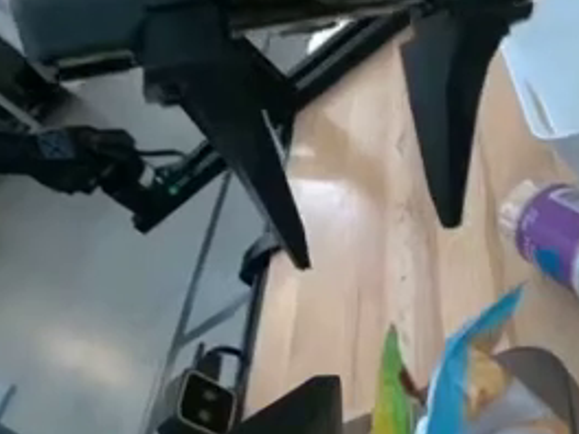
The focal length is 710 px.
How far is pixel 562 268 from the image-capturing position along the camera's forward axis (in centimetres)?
31.7

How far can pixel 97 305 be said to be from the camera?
12.446 feet

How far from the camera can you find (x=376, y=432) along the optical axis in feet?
0.769

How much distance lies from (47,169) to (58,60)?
0.753 meters

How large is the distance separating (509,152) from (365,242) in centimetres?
13.5

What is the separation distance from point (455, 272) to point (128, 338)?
9.605 ft

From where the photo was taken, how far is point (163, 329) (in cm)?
299.5

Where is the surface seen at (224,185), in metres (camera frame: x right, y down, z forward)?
(-0.290, -0.144, 3.541)

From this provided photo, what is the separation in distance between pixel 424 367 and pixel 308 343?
0.132 m

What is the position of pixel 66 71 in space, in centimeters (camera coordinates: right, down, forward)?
(-5.9, -3.9, 21.2)

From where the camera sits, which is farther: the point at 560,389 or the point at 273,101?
the point at 273,101

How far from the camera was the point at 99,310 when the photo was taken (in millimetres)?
3721

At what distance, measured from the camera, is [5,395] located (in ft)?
4.105

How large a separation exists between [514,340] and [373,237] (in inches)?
7.60

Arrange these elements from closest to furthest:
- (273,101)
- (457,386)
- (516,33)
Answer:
(457,386)
(516,33)
(273,101)

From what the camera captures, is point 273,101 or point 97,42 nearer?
point 97,42

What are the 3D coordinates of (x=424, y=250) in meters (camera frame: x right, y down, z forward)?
(0.094, 0.024, 0.480)

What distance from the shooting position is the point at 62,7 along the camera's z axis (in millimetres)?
199

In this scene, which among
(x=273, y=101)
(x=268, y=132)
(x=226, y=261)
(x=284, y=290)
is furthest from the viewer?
(x=226, y=261)

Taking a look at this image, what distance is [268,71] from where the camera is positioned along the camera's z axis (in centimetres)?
82.7

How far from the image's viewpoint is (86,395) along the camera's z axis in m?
3.173

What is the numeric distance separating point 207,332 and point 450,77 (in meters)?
2.513

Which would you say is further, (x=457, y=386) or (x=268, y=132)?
(x=268, y=132)
